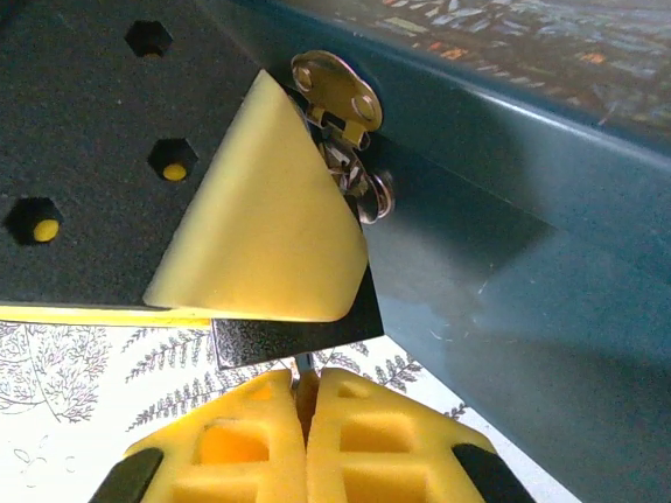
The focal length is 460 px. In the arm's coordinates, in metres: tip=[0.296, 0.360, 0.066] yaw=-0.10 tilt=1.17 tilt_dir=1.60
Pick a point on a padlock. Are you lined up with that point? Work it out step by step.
Padlock: pixel (275, 341)
Going straight down, the gripper lands at: (306, 396)
Error right in the image ~ 0.001 m
Error up in the image ~ 0.002 m
Image right, in the arm's axes = (cos(yaw), sin(yaw)) = (cos(-0.10), sin(-0.10)) = (0.995, -0.100)
Image up, in the arm's axes = (-sin(yaw), cos(yaw)) = (0.100, 0.995)
Move = error right * image right + error up * image up = 0.001 * (0.995, -0.100) + 0.002 * (0.100, 0.995) = (0.001, 0.002) m
Goal = tip + move = (0.296, 0.360) + (0.001, 0.002) = (0.297, 0.362) m
Length of the move = sqrt(0.001**2 + 0.002**2) = 0.002 m
Lined up (within 0.02 m)? 0.002 < 0.02, so yes
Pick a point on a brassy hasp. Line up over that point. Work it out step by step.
Brassy hasp: pixel (335, 90)
Going straight down, the gripper lands at: (306, 396)
Error right in the image ~ 0.019 m
Error up in the image ~ 0.035 m
Image right, in the arm's axes = (cos(yaw), sin(yaw)) = (cos(-0.10), sin(-0.10)) = (0.995, -0.100)
Image up, in the arm's axes = (-sin(yaw), cos(yaw)) = (0.100, 0.995)
Move = error right * image right + error up * image up = 0.019 * (0.995, -0.100) + 0.035 * (0.100, 0.995) = (0.022, 0.033) m
Goal = tip + move = (0.296, 0.360) + (0.022, 0.033) = (0.318, 0.393) m
Length of the move = sqrt(0.022**2 + 0.033**2) = 0.040 m
Lined up before the move (within 0.02 m)? 0.040 >= 0.02, so no
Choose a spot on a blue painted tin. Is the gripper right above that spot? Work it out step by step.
Blue painted tin: pixel (508, 246)
Going straight down, the gripper lands at: (306, 396)
Error right in the image ~ 0.042 m
Error up in the image ~ 0.013 m
Image right, in the arm's axes = (cos(yaw), sin(yaw)) = (cos(-0.10), sin(-0.10)) = (0.995, -0.100)
Image up, in the arm's axes = (-sin(yaw), cos(yaw)) = (0.100, 0.995)
Move = error right * image right + error up * image up = 0.042 * (0.995, -0.100) + 0.013 * (0.100, 0.995) = (0.043, 0.009) m
Goal = tip + move = (0.296, 0.360) + (0.043, 0.009) = (0.339, 0.369) m
Length of the move = sqrt(0.043**2 + 0.009**2) = 0.044 m
Lined up (within 0.02 m)? 0.044 >= 0.02, so no
